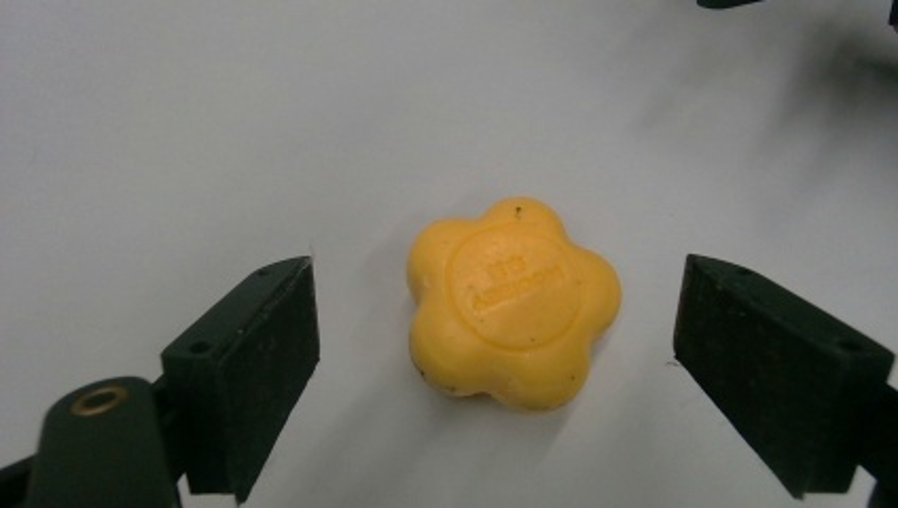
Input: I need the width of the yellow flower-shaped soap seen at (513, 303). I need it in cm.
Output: The yellow flower-shaped soap seen at (513, 303): about 5.9 cm.
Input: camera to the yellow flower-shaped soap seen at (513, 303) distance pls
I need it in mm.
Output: 125 mm.
